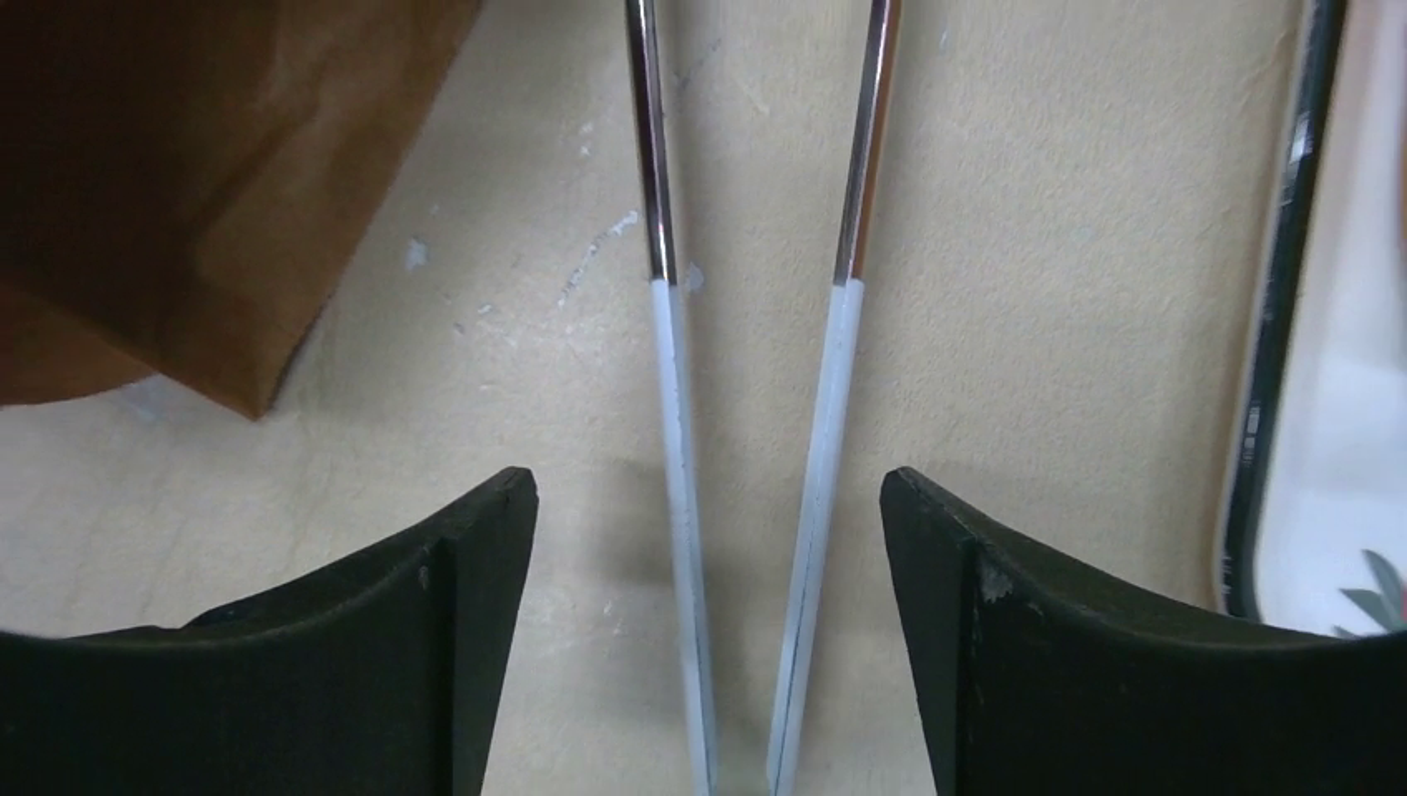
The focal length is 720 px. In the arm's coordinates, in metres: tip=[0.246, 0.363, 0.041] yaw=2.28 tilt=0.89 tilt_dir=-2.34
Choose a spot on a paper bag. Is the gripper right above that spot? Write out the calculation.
Paper bag: pixel (213, 120)
Going straight down, the gripper lands at: (724, 471)
Offset right in the picture ≈ -0.125 m
Offset up in the picture ≈ 0.088 m
Picture right, in the arm's axes = (cos(yaw), sin(yaw)) = (cos(2.28), sin(2.28)) = (-0.651, 0.759)
Picture up, in the arm's axes = (-sin(yaw), cos(yaw)) = (-0.759, -0.651)
Move = offset right * picture right + offset up * picture up = -0.125 * (-0.651, 0.759) + 0.088 * (-0.759, -0.651) = (0.015, -0.152) m
Goal = tip + move = (0.246, 0.363) + (0.015, -0.152) = (0.261, 0.211) m
Distance to move = sqrt(0.015^2 + (-0.152)^2) = 0.153 m
Lined up (within 0.02 m)? 0.153 >= 0.02, so no
